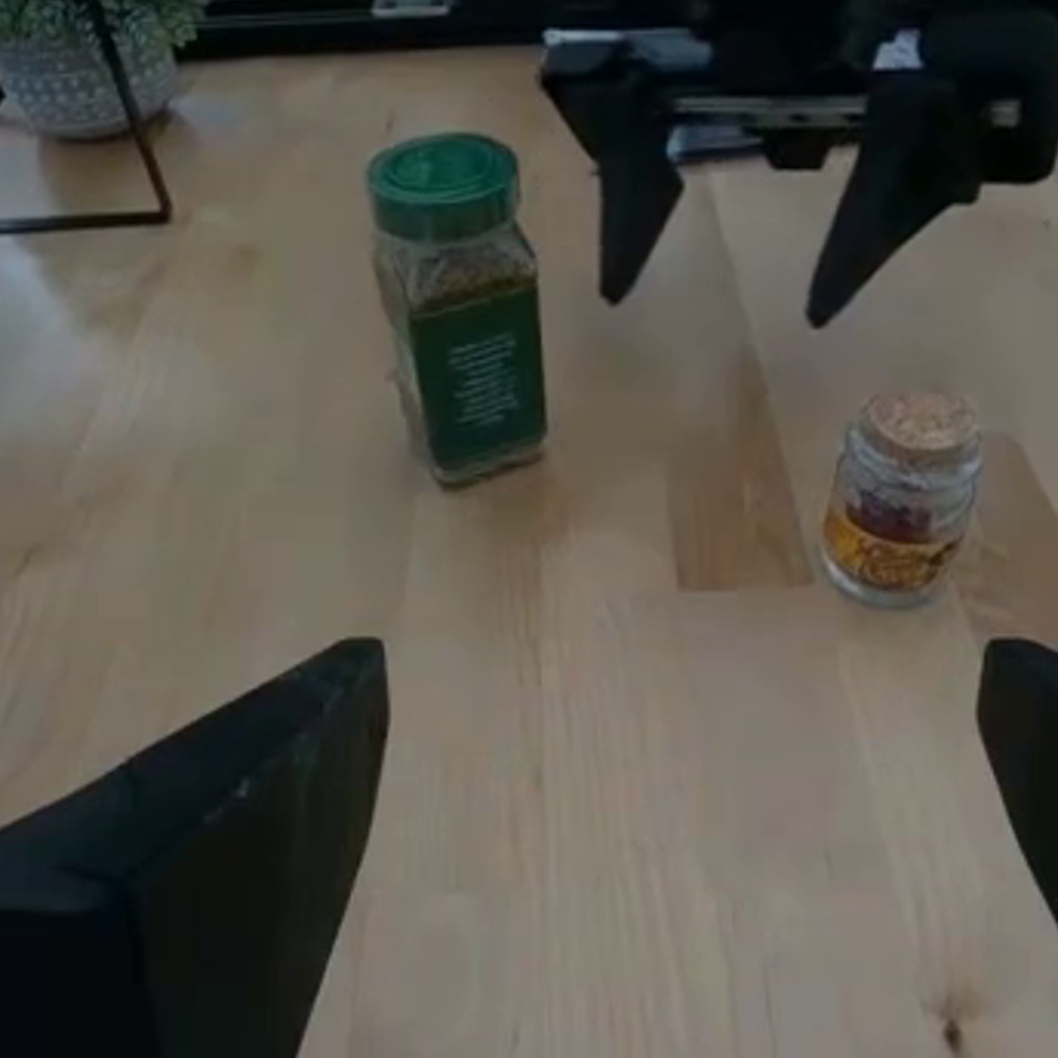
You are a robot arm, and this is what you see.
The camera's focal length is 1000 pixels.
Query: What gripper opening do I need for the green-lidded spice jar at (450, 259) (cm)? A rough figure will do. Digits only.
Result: 4
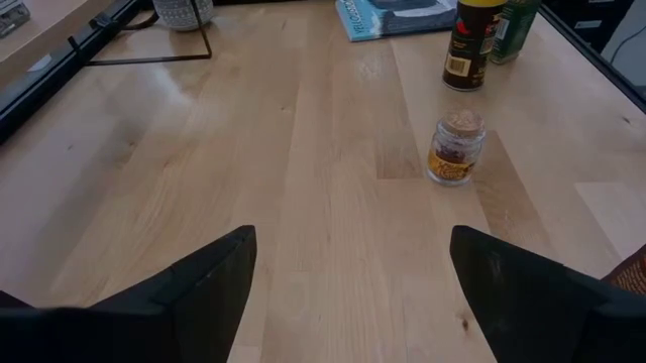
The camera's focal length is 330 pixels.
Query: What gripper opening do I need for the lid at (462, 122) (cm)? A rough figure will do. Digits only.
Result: 3
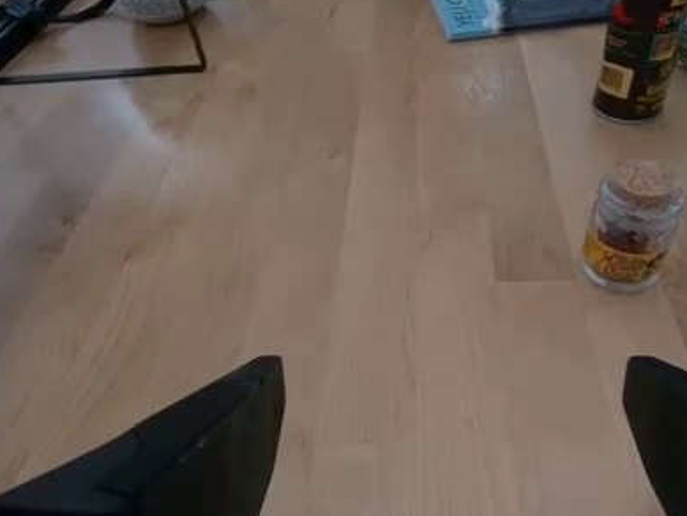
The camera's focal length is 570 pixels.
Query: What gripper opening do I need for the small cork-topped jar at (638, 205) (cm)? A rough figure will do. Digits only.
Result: 4
